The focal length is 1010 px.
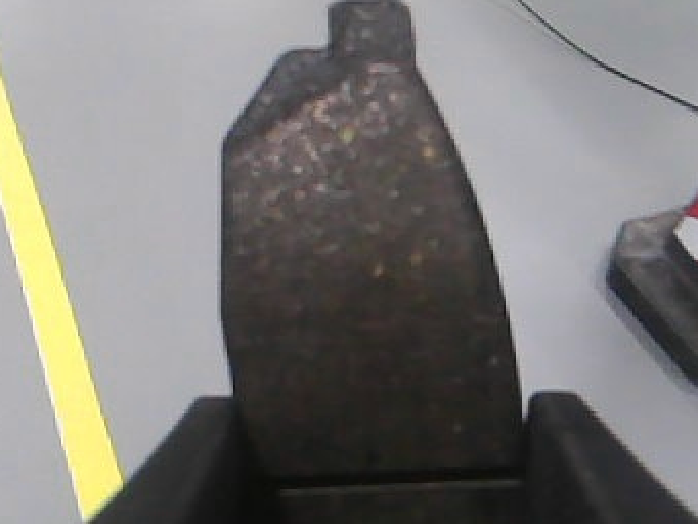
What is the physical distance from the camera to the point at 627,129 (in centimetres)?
198.4

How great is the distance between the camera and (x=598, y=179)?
1851 millimetres

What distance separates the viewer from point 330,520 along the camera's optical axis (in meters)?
0.121

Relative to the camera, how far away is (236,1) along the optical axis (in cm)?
212.0

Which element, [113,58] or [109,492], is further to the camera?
[113,58]

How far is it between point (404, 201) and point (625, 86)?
2089 mm

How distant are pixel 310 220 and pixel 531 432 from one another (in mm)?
37

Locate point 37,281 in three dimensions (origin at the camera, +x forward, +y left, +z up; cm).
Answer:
(148.3, 44.9, -2.7)

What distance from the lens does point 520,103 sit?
199.9cm

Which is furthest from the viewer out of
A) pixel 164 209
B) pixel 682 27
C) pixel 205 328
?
pixel 682 27

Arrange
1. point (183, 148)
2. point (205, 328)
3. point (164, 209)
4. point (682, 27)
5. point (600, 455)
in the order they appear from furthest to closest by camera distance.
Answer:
point (682, 27) > point (183, 148) > point (164, 209) > point (205, 328) > point (600, 455)

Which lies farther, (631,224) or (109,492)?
(631,224)

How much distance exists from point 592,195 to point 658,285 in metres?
0.292

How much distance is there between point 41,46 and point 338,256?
75.29 inches

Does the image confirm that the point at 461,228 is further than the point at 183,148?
No

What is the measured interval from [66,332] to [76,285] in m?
0.093

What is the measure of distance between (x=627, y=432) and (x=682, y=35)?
1.218 metres

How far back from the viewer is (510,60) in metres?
2.113

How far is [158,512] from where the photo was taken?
98mm

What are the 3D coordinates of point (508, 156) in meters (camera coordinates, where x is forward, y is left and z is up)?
(1.865, -0.297, 0.197)

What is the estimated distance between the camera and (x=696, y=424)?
4.786 ft

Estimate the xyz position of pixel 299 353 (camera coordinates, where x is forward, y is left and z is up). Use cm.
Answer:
(12.2, 0.6, -1.1)

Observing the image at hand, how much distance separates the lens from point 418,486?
12.0 centimetres
